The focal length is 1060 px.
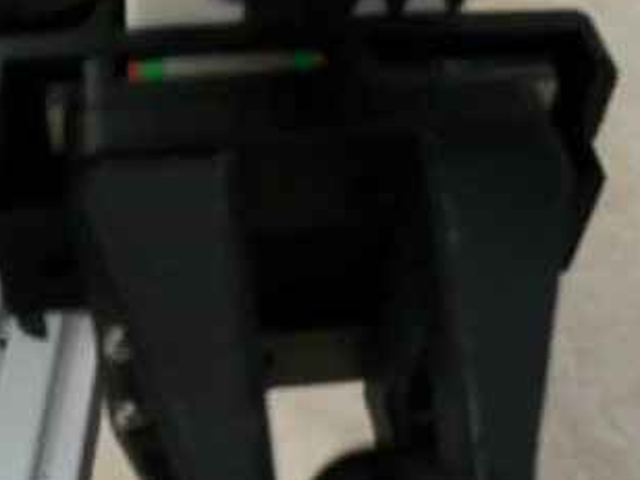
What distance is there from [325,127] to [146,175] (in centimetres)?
2.5

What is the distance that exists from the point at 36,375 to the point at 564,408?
216 millimetres

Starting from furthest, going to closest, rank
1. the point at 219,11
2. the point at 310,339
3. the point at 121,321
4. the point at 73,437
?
the point at 73,437 > the point at 310,339 > the point at 219,11 > the point at 121,321

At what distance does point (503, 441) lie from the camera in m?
0.13

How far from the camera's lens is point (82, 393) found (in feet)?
1.38

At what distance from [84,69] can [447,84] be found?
5.2 centimetres

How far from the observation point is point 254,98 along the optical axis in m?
0.14

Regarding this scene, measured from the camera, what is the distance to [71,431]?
41.0 cm

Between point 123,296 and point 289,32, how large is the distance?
5.0 centimetres

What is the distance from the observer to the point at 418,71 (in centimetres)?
15.7

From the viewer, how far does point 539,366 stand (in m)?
0.13

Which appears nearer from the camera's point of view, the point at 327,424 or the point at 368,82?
the point at 368,82

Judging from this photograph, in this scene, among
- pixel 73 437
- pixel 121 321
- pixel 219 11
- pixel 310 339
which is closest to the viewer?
pixel 121 321

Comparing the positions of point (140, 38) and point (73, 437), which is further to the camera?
point (73, 437)

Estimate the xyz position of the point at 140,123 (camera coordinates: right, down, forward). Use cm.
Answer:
(-2.4, -1.6, 14.0)

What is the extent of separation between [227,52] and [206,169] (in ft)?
0.08

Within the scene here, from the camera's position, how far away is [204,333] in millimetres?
128

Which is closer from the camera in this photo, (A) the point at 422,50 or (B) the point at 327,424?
(A) the point at 422,50

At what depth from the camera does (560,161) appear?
0.477 feet

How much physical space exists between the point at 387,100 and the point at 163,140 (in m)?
0.03

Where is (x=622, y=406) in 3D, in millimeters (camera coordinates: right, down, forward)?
(123, 67, 425)

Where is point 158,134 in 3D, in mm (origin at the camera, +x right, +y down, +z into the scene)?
(-21, -14, 139)

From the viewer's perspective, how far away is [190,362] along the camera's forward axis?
12.7cm
